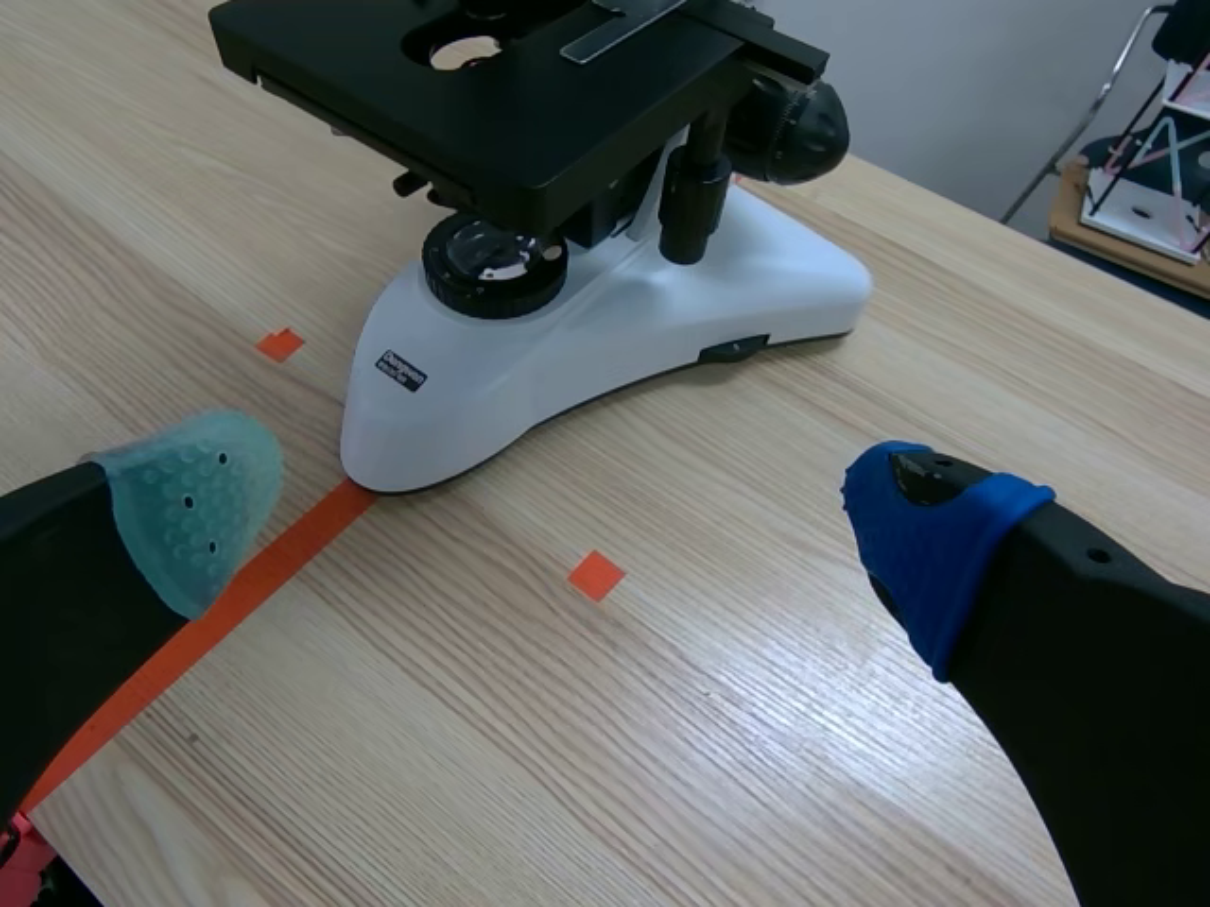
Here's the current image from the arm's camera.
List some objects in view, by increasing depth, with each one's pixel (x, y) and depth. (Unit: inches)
orange tape strip: [276, 564], 13.0 in
orange tape square: [596, 577], 13.5 in
black and white microscope: [600, 239], 13.6 in
orange tape strip: [280, 346], 15.8 in

